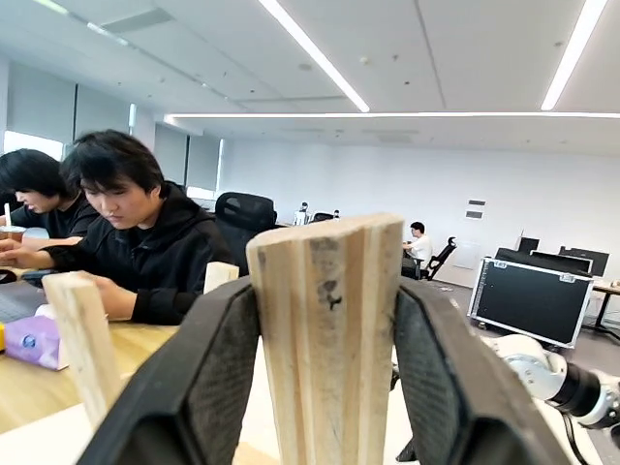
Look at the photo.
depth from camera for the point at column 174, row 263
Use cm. It's roughly 83.4 centimeters from the lens.
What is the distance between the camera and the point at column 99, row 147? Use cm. I'd say 73.4 centimeters.
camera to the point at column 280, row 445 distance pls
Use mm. The point at column 280, row 445 sits about 107 millimeters away.
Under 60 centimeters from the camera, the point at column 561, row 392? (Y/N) Y.
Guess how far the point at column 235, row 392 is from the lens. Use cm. The camera is 7.5 centimeters from the point at column 235, row 392.
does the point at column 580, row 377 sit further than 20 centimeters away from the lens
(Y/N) Y.
